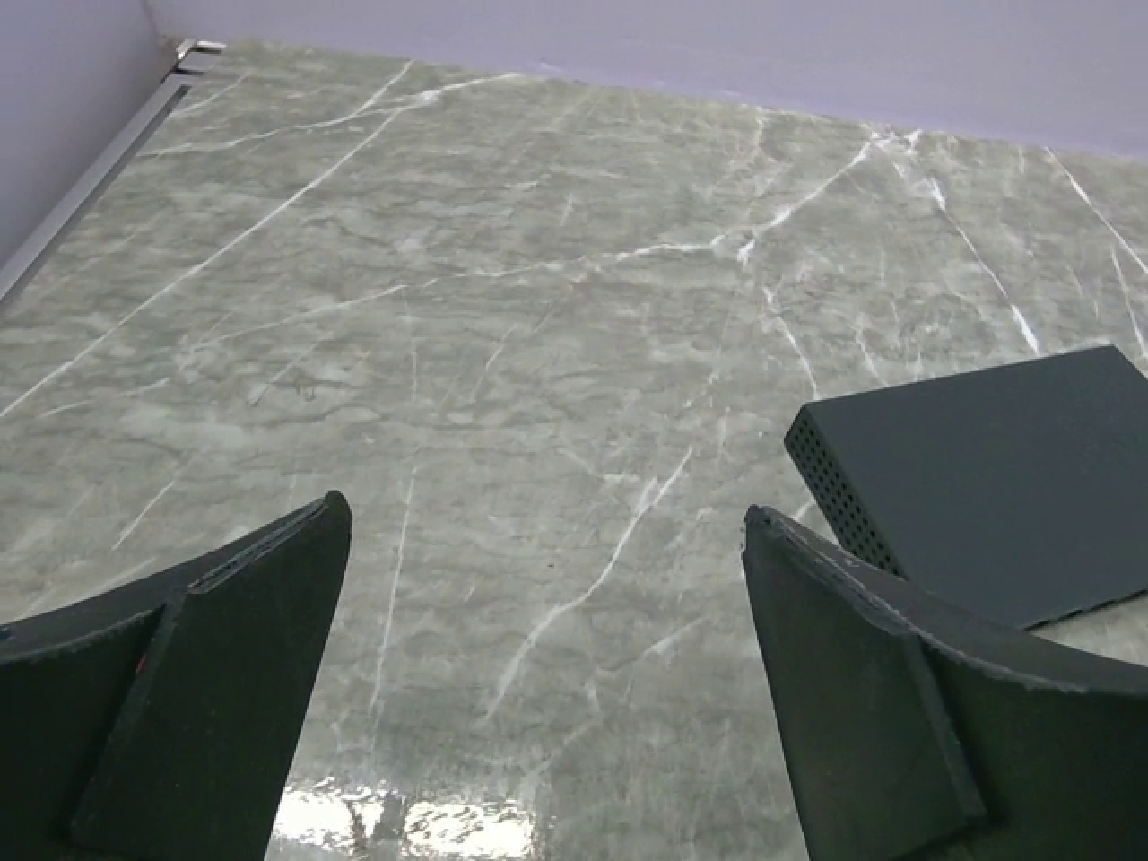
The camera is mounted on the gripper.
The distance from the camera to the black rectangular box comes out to 252 mm.
